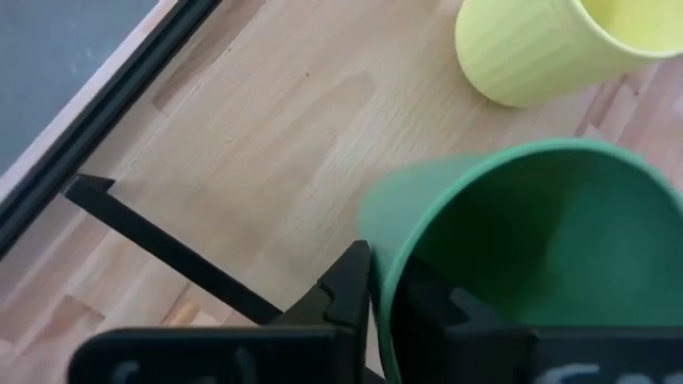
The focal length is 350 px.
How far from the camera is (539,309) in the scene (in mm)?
134

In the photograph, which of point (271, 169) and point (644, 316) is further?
point (271, 169)

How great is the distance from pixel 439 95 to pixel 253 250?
0.576 ft

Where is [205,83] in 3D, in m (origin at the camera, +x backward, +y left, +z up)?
(-0.229, 0.093, 0.074)

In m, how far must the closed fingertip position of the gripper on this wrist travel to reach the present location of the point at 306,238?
0.13

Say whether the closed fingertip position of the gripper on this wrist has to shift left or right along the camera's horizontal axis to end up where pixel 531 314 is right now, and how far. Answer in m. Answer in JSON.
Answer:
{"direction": "right", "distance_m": 0.064}

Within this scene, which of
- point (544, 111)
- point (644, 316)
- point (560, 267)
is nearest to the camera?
point (644, 316)

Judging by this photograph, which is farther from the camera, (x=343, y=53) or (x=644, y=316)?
(x=343, y=53)

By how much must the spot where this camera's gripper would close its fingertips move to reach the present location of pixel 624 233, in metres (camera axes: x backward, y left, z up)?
(-0.004, -0.083, 0.006)

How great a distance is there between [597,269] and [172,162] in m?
0.23

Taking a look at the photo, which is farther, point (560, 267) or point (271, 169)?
point (271, 169)

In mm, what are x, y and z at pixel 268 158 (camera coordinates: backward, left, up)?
(-231, 51, 25)

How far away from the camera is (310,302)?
0.07m

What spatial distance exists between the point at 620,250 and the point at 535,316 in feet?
0.13

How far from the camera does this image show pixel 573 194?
0.403ft

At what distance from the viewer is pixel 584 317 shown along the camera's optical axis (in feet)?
0.40

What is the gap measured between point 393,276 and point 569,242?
0.09 metres

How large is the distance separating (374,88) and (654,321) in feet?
0.66

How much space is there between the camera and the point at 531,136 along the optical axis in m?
0.28

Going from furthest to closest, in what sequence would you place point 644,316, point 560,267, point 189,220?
point 189,220 → point 560,267 → point 644,316

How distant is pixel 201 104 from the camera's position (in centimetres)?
22.7

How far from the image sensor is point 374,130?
24.8 centimetres

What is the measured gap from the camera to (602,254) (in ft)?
0.40

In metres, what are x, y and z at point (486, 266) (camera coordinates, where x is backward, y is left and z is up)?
(-0.156, -0.064, -0.032)

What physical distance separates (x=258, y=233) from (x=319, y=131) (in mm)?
80

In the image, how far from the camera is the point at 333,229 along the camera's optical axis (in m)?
0.23

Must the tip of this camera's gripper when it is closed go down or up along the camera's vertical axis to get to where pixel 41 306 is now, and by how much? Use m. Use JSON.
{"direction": "down", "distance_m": 0.082}
